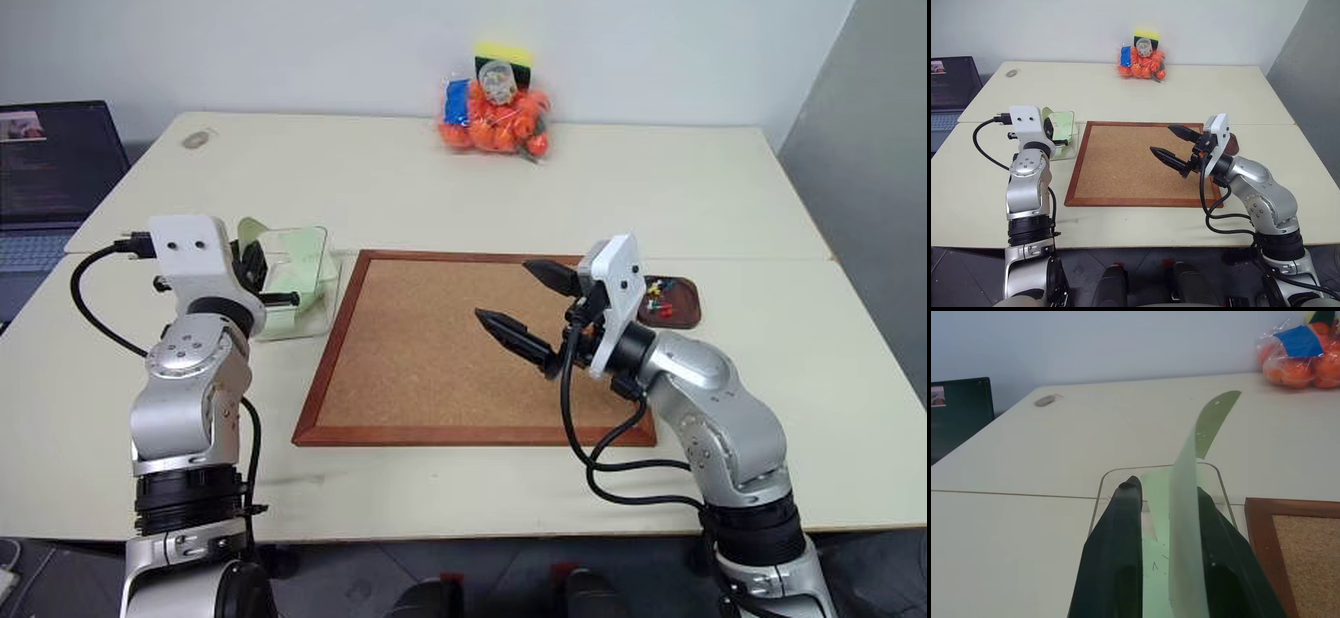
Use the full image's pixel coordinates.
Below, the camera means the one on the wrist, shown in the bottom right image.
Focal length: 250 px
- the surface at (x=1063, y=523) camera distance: 27.5 centimeters
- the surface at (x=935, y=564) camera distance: 25.7 centimeters
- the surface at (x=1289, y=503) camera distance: 22.8 centimeters
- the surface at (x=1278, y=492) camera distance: 27.1 centimeters
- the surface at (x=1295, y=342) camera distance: 44.5 centimeters
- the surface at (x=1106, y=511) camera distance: 7.7 centimeters
